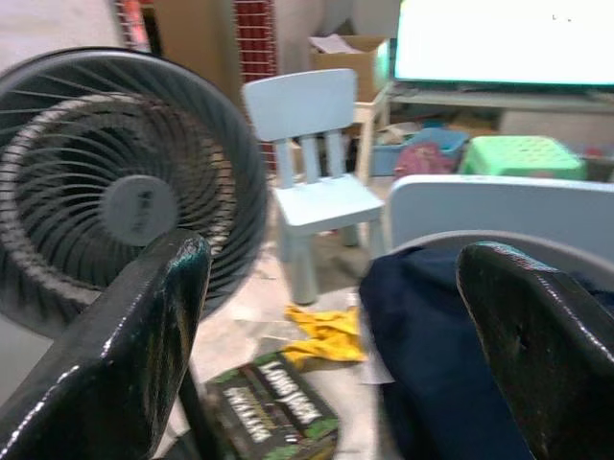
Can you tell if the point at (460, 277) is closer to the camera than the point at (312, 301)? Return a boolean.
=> true
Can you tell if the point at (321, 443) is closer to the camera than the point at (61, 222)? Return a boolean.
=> false
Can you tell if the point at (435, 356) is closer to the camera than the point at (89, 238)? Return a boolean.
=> true
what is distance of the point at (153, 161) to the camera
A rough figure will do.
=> roughly 356 mm
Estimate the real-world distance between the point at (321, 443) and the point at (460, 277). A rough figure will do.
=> roughly 809 mm
